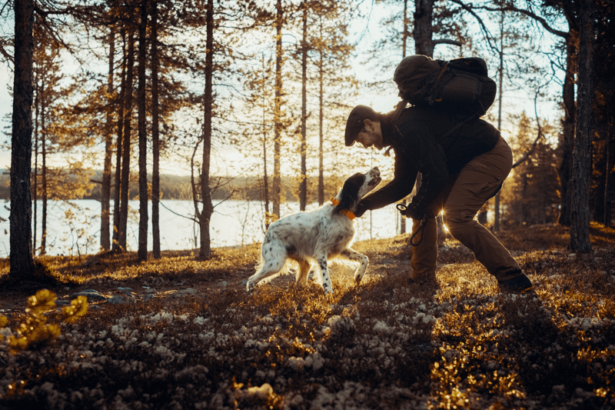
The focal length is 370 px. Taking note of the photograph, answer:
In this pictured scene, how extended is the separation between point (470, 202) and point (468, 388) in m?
2.39

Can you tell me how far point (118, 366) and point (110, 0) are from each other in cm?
936

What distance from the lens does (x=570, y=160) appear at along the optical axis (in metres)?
17.3

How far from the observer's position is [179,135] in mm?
12281

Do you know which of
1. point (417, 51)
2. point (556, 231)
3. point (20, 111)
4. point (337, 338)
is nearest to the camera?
point (337, 338)

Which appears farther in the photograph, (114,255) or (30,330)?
(114,255)

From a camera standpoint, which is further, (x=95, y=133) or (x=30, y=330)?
(x=95, y=133)

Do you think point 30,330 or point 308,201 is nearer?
point 30,330

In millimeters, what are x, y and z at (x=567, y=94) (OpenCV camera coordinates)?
(10678, -4543, 14992)

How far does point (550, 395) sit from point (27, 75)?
27.8 ft

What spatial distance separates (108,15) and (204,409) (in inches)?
348

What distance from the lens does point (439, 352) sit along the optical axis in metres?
2.81

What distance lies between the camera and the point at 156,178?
484 inches

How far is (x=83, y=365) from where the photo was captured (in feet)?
8.26

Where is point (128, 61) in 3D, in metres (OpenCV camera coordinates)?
(-5.54, -4.45, 11.32)

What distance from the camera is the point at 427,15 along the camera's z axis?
10.3 metres

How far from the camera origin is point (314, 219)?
574 centimetres

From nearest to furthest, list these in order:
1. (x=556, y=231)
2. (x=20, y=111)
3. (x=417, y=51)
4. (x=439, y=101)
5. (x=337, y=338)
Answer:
1. (x=337, y=338)
2. (x=439, y=101)
3. (x=20, y=111)
4. (x=417, y=51)
5. (x=556, y=231)

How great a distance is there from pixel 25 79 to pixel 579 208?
11760mm

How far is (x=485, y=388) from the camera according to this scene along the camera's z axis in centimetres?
235

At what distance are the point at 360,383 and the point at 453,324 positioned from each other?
4.49 feet

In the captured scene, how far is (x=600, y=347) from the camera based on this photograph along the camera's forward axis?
2758 mm

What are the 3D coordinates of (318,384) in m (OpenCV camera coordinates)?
(0.07, 1.18, 2.41)
